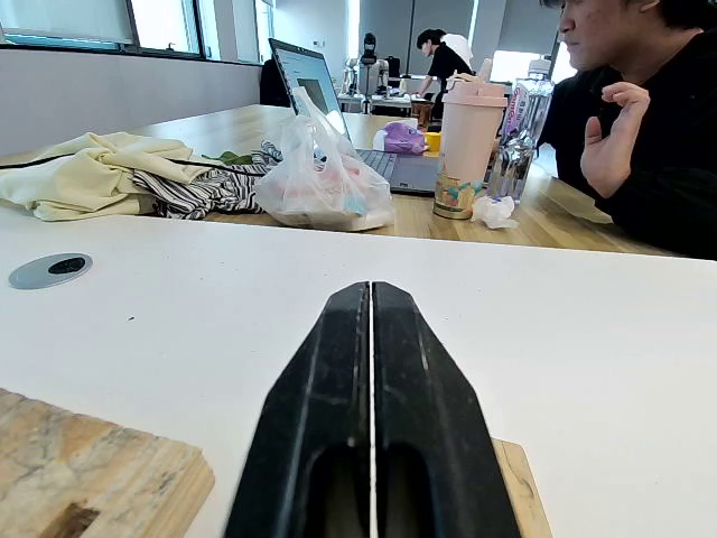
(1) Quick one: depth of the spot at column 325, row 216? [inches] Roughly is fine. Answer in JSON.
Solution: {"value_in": 17}
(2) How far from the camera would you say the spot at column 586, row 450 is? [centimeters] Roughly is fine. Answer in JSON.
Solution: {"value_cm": 19}
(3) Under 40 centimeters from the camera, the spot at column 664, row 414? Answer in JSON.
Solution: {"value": true}
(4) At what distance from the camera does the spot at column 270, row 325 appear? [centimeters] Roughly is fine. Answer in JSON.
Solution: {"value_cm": 26}
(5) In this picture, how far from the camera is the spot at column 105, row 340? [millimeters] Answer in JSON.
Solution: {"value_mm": 233}
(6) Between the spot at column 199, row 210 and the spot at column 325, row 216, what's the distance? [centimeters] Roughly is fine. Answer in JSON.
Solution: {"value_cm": 18}
